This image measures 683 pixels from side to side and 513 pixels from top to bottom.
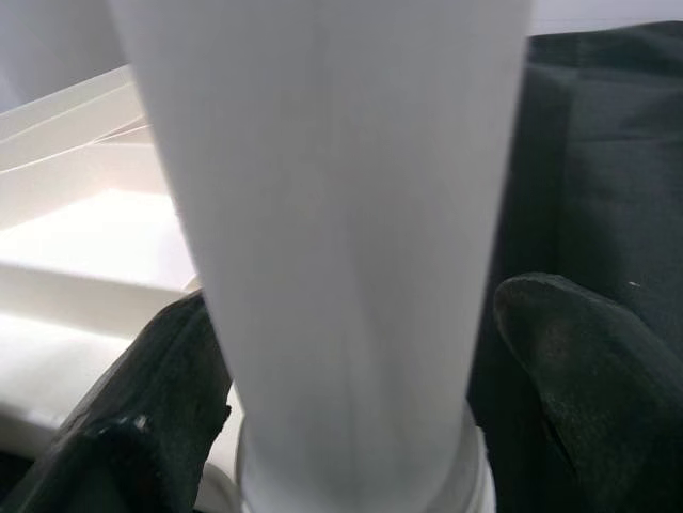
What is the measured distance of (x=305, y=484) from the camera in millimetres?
70

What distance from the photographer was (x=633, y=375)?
0.205ft

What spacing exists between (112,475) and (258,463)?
0.03m

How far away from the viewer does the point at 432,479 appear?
0.07 metres

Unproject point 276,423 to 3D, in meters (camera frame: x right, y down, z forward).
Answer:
(-0.011, 0.029, 0.072)

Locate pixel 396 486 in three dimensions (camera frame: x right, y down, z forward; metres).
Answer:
(0.009, 0.039, 0.071)

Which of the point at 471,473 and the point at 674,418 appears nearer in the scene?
the point at 674,418

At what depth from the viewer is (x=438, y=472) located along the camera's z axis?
0.252ft

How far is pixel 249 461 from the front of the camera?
0.08m

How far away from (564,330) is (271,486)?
57mm

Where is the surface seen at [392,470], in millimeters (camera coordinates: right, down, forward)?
(9, 36, 71)

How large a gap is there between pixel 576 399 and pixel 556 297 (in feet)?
0.06

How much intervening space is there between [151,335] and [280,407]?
24 millimetres

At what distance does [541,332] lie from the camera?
81mm

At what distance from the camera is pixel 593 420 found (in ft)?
0.22

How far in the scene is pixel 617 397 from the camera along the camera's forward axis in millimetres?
64

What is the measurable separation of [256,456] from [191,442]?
0.046ft

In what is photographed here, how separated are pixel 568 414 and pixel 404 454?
2.8cm

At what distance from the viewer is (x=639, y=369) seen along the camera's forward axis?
6.2 cm
